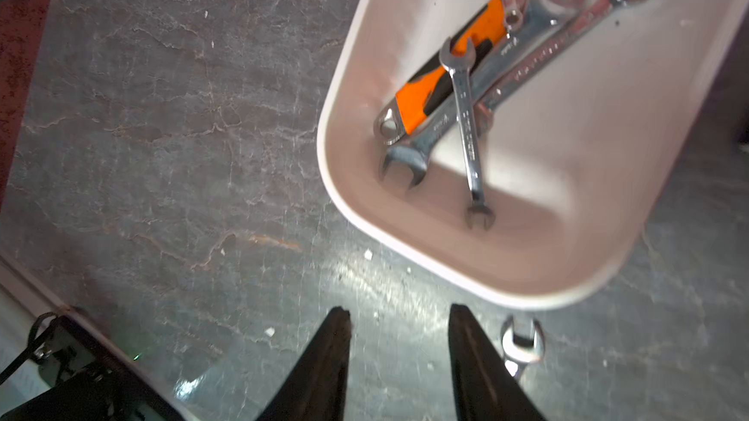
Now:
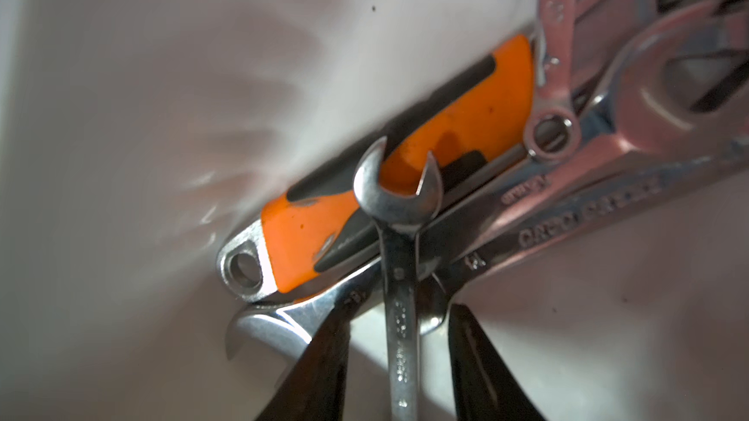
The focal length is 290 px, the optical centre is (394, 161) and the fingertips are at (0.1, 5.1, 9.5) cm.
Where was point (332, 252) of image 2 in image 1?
[431, 102]
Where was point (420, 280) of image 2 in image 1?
[473, 103]
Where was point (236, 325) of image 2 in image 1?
[386, 153]
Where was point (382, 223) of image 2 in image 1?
[453, 70]
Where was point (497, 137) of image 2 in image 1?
[494, 31]
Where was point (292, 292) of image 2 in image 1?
[413, 130]
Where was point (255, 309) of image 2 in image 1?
[395, 145]
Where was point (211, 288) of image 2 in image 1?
[370, 147]
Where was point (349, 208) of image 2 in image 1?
[437, 77]
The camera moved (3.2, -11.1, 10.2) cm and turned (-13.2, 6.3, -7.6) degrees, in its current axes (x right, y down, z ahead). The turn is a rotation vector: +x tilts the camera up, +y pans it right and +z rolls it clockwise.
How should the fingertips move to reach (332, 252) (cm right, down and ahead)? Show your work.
Match in image 1: (431, 102)
Lens distortion: small, but non-square pixels can throw off triangulation
Depth by eye: about 9.3 cm
Right of the camera: about -2.0 cm
Down from the camera: about 2.7 cm
Offset = (right, down, depth) - fingertips = (-2.0, 2.7, 9.3) - (0.1, 5.1, 9.5) = (-2.1, -2.4, -0.2) cm
Between the fingers? no
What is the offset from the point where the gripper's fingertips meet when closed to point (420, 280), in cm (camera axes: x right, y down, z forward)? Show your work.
Match in image 1: (473, 103)
Lens distortion: small
Corrected for the turn = (473, 103) rotated by (13.2, -6.3, 7.6) degrees = (456, 41)
Shift in y = 41 - 280 = -239 px
Pixels from centre = 41 - 161 = -120 px
Depth = (focal length * move down - pixels from centre * move ahead) / shift = (290 * (-11.1) - (-120) * 10.2) / (-239) = (-3219 - (-1224)) / (-239) = -1995 / (-239) = 8.3 cm
Right of the camera: about 0.7 cm
Down from the camera: about 3.2 cm
Offset = (right, down, depth) - fingertips = (0.7, 3.2, 8.3) - (0.1, 5.1, 9.5) = (0.6, -1.9, -1.2) cm
Between the fingers? no
